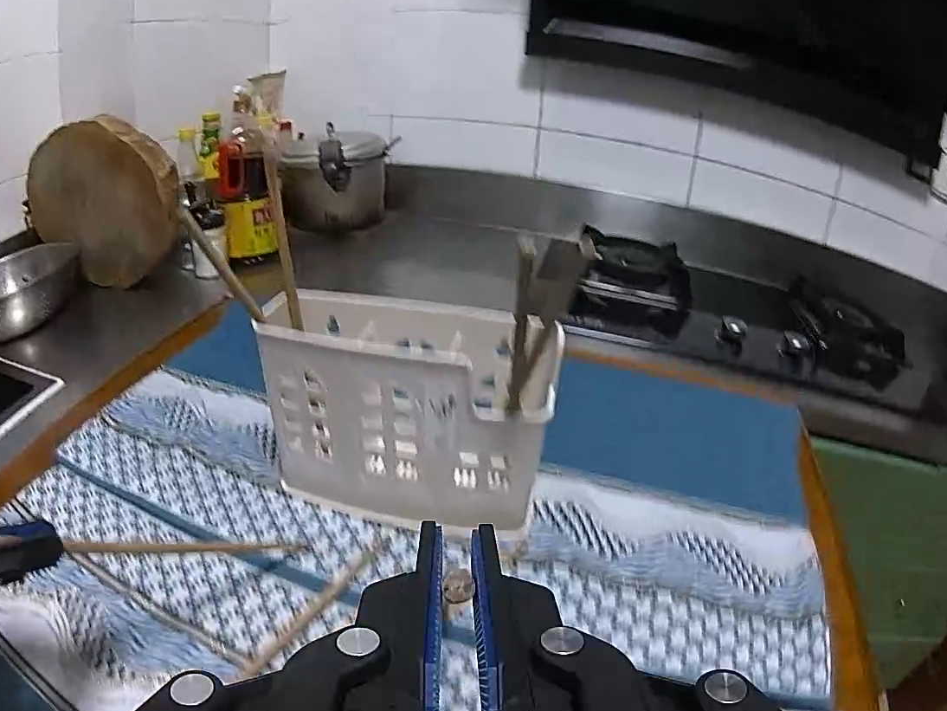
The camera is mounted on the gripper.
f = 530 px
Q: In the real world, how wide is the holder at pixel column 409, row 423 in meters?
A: 0.186m
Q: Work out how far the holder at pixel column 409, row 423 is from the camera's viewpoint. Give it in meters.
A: 0.328m
